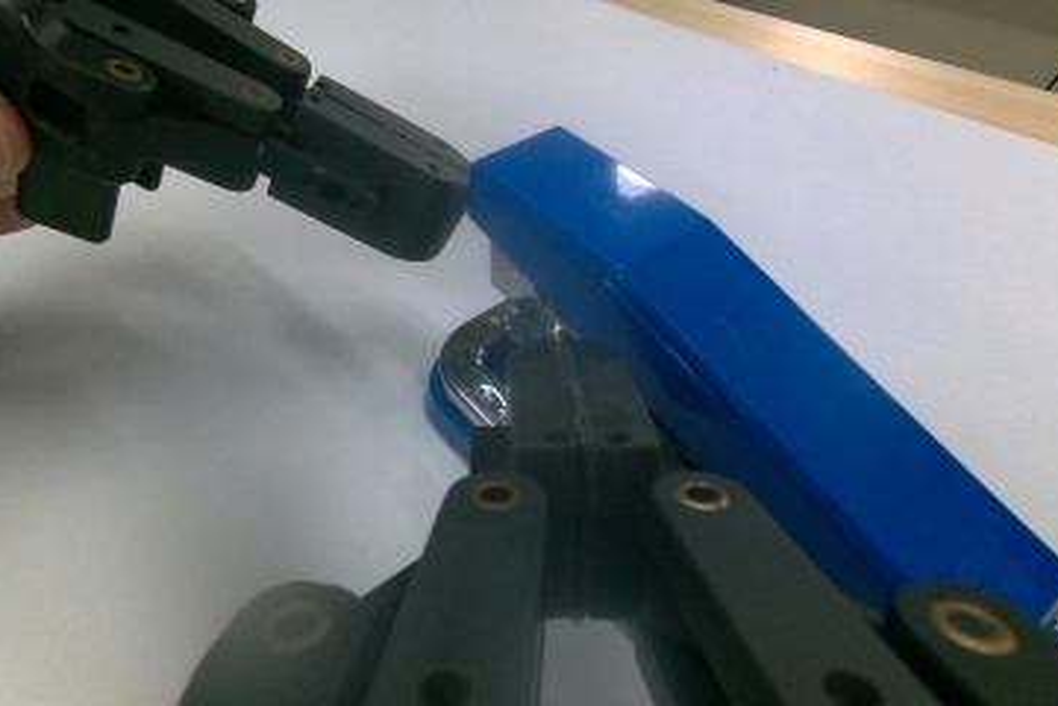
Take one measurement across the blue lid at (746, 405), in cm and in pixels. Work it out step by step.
True span ≈ 2.7 cm
Endpoints: (699, 454), (820, 329)
Apparent span = √((820 - 699)² + (454 - 329)²) = 174 px
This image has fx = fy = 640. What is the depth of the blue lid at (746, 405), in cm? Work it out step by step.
Depth = focal length · true span / apparent span = 640 · 2.7 / 174 = 9.9 cm
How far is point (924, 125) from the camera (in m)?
0.23
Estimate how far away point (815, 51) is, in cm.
33.7
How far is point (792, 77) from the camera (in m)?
0.27
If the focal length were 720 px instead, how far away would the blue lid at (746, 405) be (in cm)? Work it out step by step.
Depth = focal length · true span / apparent span = 720 · 2.7 / 174 = 11.2 cm
